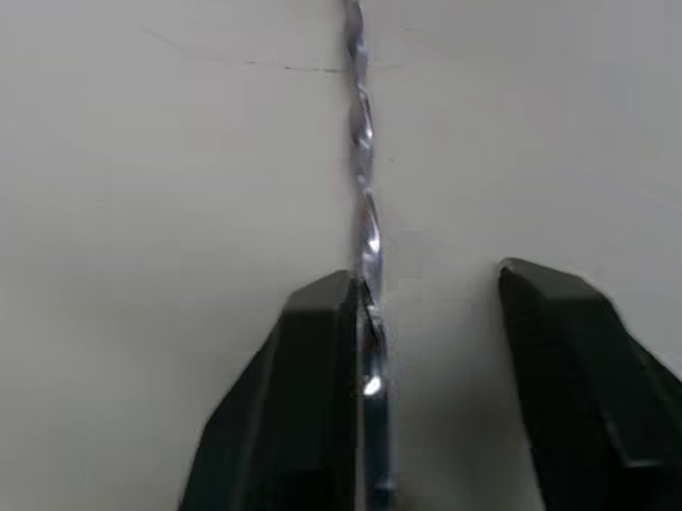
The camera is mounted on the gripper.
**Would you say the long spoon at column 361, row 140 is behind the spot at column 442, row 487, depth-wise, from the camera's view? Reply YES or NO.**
YES.

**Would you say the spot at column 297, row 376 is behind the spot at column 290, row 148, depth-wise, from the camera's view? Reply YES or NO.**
NO.

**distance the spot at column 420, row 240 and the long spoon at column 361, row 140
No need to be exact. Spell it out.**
Two centimetres.

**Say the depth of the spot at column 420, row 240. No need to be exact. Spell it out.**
Eleven centimetres.

